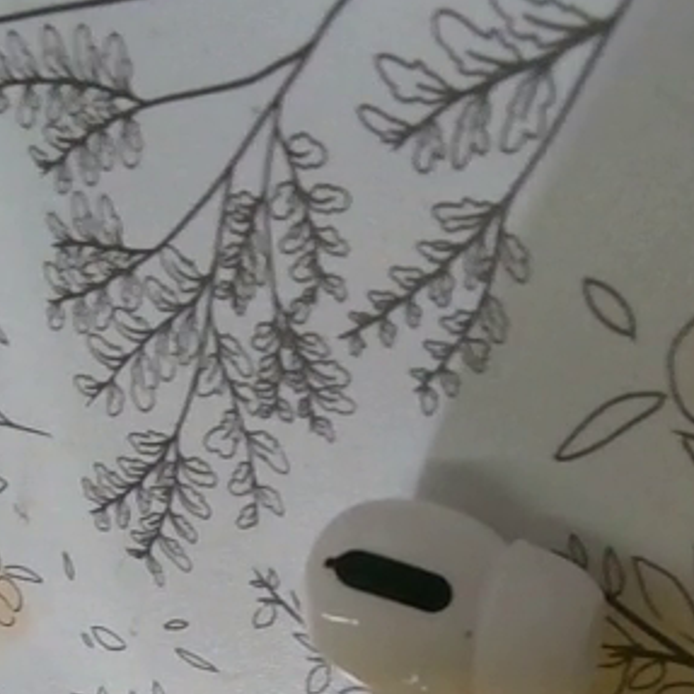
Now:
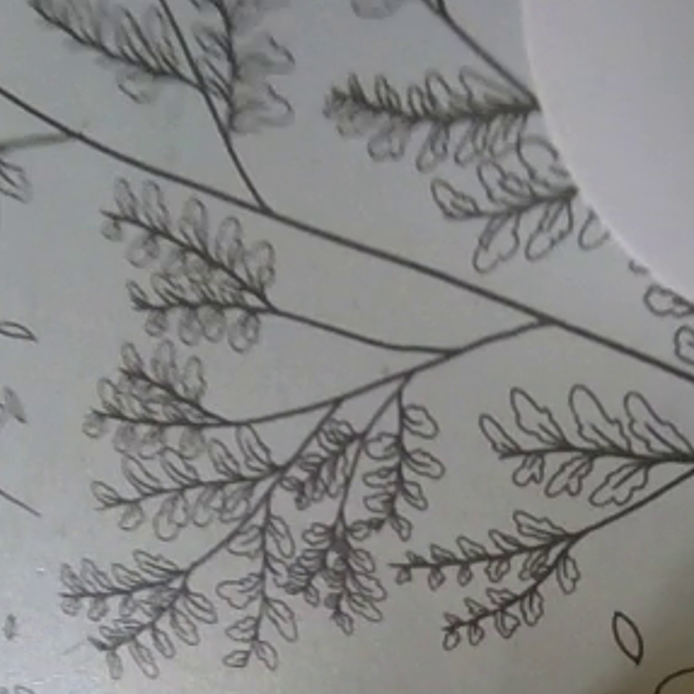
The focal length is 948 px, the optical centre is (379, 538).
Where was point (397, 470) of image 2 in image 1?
[307, 220]
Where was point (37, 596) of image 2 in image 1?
[75, 522]
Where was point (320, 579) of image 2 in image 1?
[284, 387]
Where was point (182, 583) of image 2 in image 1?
[175, 452]
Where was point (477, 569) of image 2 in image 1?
[422, 299]
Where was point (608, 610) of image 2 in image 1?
[574, 282]
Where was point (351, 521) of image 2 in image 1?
[288, 303]
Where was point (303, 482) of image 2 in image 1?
[232, 282]
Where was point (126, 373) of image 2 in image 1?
[59, 245]
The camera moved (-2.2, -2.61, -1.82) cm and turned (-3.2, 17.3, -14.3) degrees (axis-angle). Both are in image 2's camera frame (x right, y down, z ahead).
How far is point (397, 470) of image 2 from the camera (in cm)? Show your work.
In image 1: (307, 220)
Lens distortion: small
With the camera's turn undone = (307, 220) rotated by (3.2, -17.3, 14.3) degrees = (99, 93)
Parallax in y = 93 - 470 = -377 px
Pixels from centre = 93 - 538 = -445 px
Depth = (focal length * move down - pixels from centre * move ahead) / parallax = (948 * (-2.61) - (-445) * (-1.82)) / (-377) = (-2474.28 - 809.9) / (-377) = -3284.18 / (-377) = 8.7 cm
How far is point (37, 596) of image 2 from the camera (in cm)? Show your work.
In image 1: (75, 522)
Lens distortion: small
With the camera's turn undone = (75, 522) rotated by (3.2, -17.3, 14.3) degrees = (-262, 335)
Parallax in x = -262 - 37 = -299 px
Pixels from centre = -262 - 379 = -641 px
Depth = (focal length * move right - pixels from centre * move ahead) / parallax = (948 * (-2.2) - (-641) * (-1.82)) / (-299) = (-2085.6 - 1166.62) / (-299) = -3252.22 / (-299) = 10.9 cm
